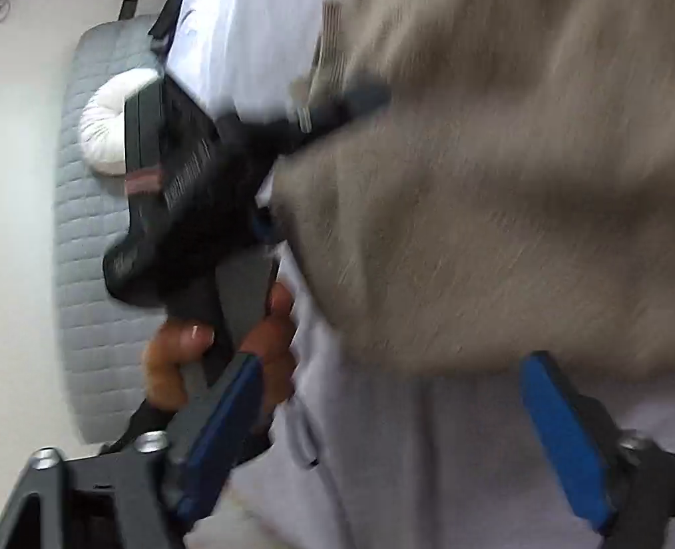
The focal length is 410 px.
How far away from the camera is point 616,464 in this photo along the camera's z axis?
0.06 meters

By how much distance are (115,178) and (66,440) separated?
3.021 ft

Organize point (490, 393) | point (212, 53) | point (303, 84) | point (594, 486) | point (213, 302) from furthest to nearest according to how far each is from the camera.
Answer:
point (212, 53) → point (303, 84) → point (490, 393) → point (213, 302) → point (594, 486)

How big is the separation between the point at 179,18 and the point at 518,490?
4.966ft

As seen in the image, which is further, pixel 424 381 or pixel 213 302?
pixel 424 381

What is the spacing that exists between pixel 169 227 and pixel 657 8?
21.2cm

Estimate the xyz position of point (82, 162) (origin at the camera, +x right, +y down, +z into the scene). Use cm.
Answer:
(-88.9, -35.7, 116.6)

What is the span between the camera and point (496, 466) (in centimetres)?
20.3

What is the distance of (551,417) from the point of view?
9.1 centimetres

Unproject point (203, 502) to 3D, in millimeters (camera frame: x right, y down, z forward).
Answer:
(-29, 47, 72)

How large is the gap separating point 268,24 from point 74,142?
3.831 feet

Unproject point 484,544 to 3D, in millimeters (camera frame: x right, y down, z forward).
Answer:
(89, 180, 213)

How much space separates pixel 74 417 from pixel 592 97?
1518mm

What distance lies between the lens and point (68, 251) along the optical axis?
1125mm

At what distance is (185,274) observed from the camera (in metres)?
0.16

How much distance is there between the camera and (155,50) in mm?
1239

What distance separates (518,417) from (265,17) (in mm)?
469

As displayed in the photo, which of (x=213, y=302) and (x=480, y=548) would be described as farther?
(x=480, y=548)

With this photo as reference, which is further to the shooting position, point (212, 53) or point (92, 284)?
point (92, 284)

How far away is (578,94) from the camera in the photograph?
0.13 meters

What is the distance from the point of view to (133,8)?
5.188 ft

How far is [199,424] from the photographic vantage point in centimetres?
8.5

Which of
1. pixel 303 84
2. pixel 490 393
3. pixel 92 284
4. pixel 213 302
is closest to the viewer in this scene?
pixel 213 302
